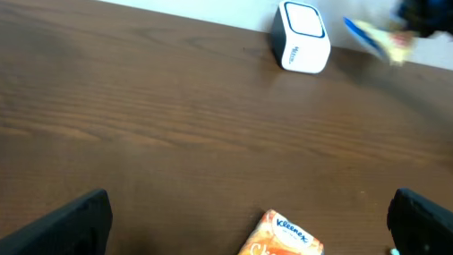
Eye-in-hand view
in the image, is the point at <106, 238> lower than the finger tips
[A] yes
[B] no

A

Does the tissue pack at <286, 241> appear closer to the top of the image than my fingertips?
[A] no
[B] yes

A

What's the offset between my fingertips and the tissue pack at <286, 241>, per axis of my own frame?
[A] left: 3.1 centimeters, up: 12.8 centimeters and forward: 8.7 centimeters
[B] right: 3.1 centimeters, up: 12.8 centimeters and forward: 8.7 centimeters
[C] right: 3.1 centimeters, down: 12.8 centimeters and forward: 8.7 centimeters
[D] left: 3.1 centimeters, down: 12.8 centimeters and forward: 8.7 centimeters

C

